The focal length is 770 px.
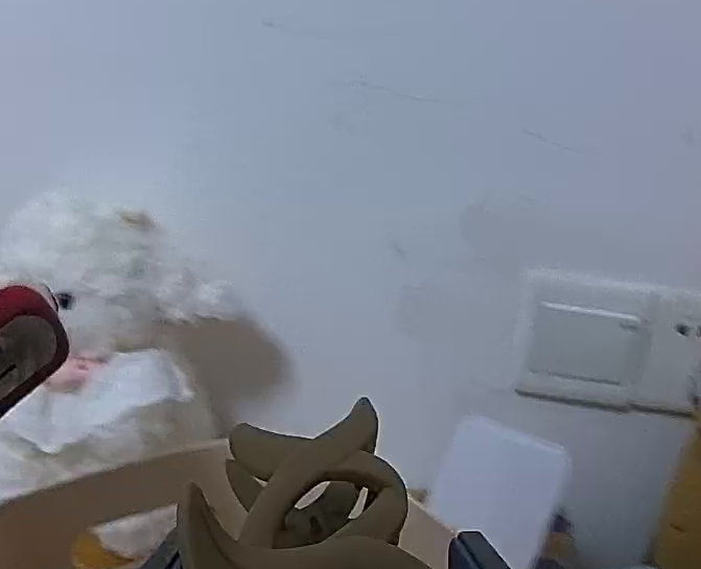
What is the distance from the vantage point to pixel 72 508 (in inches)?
13.68

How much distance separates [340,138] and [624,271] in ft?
0.677

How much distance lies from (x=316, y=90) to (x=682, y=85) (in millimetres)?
234

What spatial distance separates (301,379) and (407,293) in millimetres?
101

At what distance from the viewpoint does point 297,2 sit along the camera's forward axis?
0.473 m

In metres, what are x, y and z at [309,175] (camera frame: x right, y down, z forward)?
(-0.026, -0.071, 0.508)

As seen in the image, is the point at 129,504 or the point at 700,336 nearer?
the point at 129,504

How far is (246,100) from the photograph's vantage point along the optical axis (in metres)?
0.497

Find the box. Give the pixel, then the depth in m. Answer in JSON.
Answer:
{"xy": [85, 515], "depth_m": 0.352}

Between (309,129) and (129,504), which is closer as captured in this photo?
(129,504)

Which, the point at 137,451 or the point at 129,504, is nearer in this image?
the point at 129,504

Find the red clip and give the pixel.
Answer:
(12,332)

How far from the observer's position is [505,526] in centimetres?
37.9

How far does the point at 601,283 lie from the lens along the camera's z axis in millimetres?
505

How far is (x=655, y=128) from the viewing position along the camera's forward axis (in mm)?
469

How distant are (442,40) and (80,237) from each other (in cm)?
24.9

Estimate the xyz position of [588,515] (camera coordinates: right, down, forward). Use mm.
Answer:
(185, 174, 565)

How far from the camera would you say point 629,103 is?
466 millimetres

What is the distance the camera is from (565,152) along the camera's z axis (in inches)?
18.99
